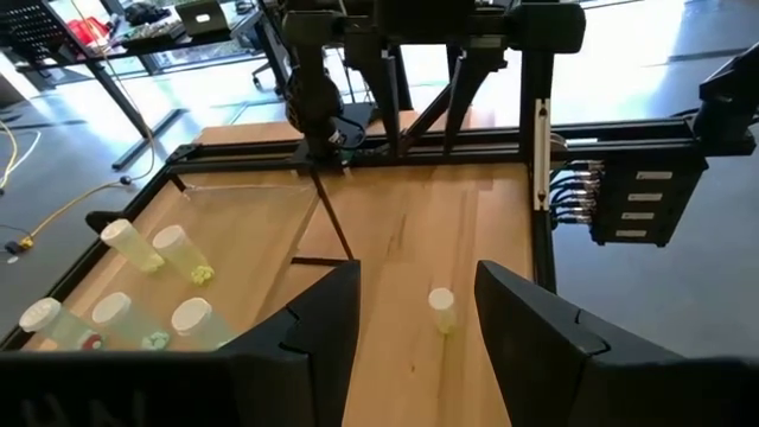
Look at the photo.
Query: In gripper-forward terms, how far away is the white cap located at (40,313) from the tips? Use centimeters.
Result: 16.0 centimeters
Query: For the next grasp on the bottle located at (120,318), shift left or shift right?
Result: left
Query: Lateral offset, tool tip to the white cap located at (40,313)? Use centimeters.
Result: left 28.3 centimeters
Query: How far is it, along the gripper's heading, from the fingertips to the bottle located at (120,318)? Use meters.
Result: 0.148 meters
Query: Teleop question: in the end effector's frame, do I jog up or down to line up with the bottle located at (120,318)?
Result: down
